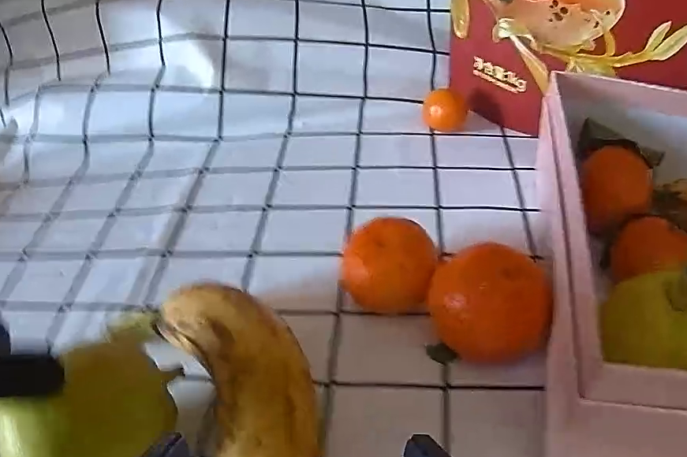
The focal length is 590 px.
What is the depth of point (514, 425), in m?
0.213
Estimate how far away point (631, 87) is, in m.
0.255
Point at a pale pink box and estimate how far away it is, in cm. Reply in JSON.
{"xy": [622, 406], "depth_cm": 15.4}
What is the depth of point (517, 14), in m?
0.293
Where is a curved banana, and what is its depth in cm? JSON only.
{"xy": [267, 456], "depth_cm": 18.5}
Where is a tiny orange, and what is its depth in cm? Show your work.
Pixel: (390, 254)
Opposite edges: (371, 311), (403, 218)
Apparent size = √((403 - 371)² + (311 - 218)²) = 98 px
Physical size ≈ 4.2 cm
Distance = focal length · physical size / apparent size = 590 · 4.2 / 98 = 25.3 cm
